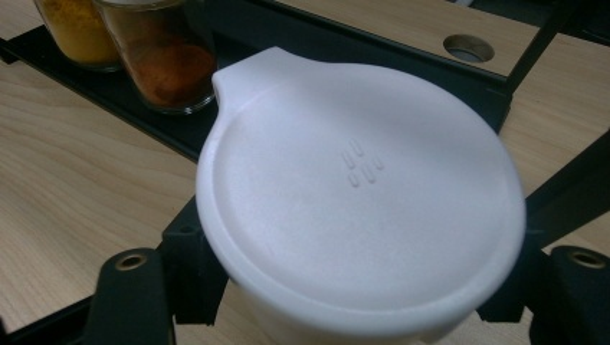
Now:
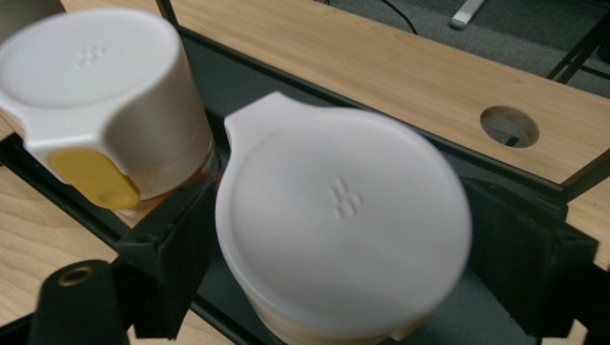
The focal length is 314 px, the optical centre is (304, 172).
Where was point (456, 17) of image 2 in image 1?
hidden
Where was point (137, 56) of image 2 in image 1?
out of view
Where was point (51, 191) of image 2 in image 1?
[55, 73]
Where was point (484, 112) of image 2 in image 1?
[447, 40]
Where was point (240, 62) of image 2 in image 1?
out of view
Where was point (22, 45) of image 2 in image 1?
out of view
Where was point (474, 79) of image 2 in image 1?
[439, 16]
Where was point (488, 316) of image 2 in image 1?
hidden
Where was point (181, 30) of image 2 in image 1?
out of view
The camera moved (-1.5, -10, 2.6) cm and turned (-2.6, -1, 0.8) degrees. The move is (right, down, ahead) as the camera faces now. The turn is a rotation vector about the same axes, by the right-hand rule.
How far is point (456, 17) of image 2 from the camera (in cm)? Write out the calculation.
Same point in image 1: hidden, so can't triangulate
Depth: about 141.0 cm
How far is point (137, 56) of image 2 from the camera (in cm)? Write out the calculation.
Same point in image 1: out of view, so can't triangulate
Depth: about 10.4 cm
